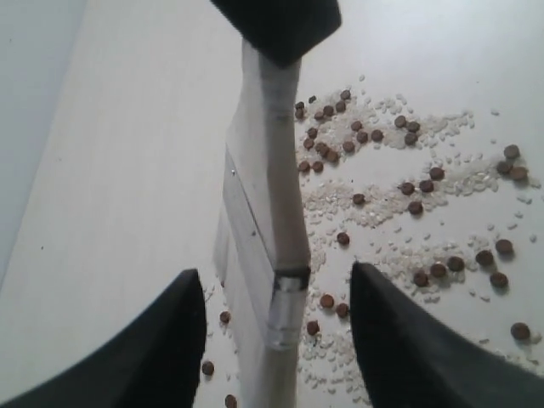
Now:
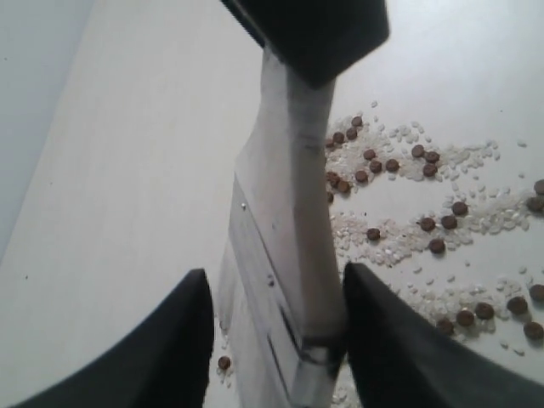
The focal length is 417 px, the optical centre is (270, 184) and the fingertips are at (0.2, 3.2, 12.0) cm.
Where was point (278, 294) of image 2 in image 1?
[258, 241]
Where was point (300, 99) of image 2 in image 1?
[270, 78]
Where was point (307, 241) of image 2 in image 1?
[280, 196]
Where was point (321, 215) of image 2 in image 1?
[289, 173]
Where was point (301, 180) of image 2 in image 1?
[275, 145]
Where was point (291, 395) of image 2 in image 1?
[268, 321]
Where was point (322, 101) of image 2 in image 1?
[289, 79]
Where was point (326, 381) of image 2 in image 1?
[297, 305]
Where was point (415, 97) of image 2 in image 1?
[399, 70]
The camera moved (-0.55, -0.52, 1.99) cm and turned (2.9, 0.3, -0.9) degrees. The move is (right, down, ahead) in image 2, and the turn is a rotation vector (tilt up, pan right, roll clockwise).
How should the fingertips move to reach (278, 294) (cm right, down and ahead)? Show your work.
Same point in image 1: (258, 241)
Lens distortion: small
Without the rotation = (258, 241) rotated by (-2.9, -0.3, 0.9) degrees = (255, 262)
Parallax in y = 262 - 294 = -32 px
Pixels from centre = 262 - 184 = 78 px
Depth = (focal length * move down - pixels from centre * move ahead) / parallax = (417 * (-0.52) - 78 * 1.99) / (-32) = (-216.84 - 155.22) / (-32) = -372.06 / (-32) = 11.6 cm
Right of the camera = (x - centre x) * depth / focal length = (278 - 270) * 11.6 / 417 = 0.2 cm
Down from the camera = (y - centre y) * depth / focal length = (294 - 184) * 11.6 / 417 = 3.1 cm
From the fingertips = (right, down, depth) - fingertips = (0.2, 3.1, 11.6) - (0.2, 3.2, 12.0) = (0.0, -0.1, -0.4) cm
Is that point where the fingertips would close? yes
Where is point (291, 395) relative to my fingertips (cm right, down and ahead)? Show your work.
Same point in image 1: (268, 321)
Lens distortion: small
Without the rotation = (268, 321) rotated by (-2.9, -0.3, 0.9) degrees = (263, 345)
Parallax in y = 345 - 395 = -50 px
Pixels from centre = 345 - 184 = 161 px
Depth = (focal length * move down - pixels from centre * move ahead) / parallax = (417 * (-0.52) - 161 * 1.99) / (-50) = (-216.84 - 320.39) / (-50) = -537.23 / (-50) = 10.7 cm
Right of the camera = (x - centre x) * depth / focal length = (291 - 270) * 10.7 / 417 = 0.5 cm
Down from the camera = (y - centre y) * depth / focal length = (395 - 184) * 10.7 / 417 = 5.4 cm
From the fingertips = (right, down, depth) - fingertips = (0.5, 5.4, 10.7) - (0.2, 3.2, 12.0) = (0.3, 2.2, -1.3) cm
Is that point where the fingertips would close? maybe
